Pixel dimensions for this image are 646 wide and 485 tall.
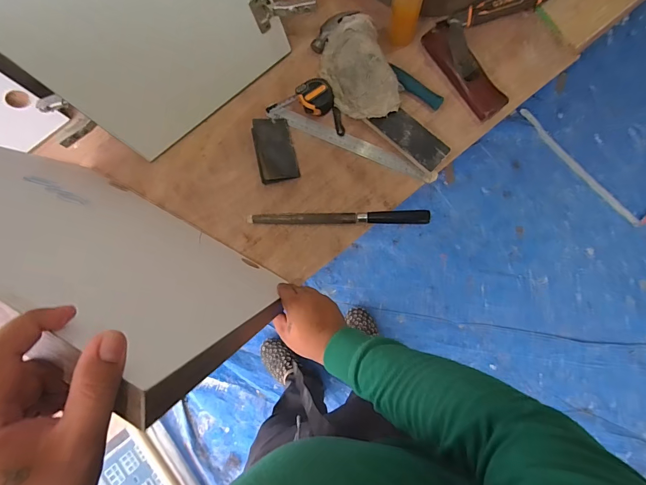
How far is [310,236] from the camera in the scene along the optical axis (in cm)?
65.3

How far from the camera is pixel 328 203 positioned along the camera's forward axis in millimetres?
655

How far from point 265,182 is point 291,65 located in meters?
0.231

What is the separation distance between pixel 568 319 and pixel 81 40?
148.1 centimetres

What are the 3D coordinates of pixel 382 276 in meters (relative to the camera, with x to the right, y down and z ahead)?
(0.210, 0.119, 1.259)

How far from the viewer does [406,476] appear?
305mm

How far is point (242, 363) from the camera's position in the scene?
1.238 meters

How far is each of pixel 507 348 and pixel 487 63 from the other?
926mm

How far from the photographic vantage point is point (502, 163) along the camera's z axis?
4.119 ft

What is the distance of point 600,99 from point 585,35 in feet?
2.695

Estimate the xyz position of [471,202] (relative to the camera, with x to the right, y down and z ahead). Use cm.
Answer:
(52.8, -14.1, 126.7)

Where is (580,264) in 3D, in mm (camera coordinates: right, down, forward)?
(885, 76, 1225)

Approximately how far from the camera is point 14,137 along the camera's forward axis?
64.0 centimetres

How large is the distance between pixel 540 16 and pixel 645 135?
929mm

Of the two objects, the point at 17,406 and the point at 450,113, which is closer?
the point at 17,406

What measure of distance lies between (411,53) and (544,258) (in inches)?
36.28

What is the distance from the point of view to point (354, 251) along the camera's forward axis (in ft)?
4.163

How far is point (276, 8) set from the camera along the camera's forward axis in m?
0.572

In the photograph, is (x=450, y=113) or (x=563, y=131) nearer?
(x=450, y=113)

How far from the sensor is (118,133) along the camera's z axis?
62.2 centimetres

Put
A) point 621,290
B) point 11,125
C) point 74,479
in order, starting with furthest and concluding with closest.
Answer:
1. point 621,290
2. point 11,125
3. point 74,479

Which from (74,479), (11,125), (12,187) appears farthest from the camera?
(11,125)

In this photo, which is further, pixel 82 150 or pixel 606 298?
pixel 606 298
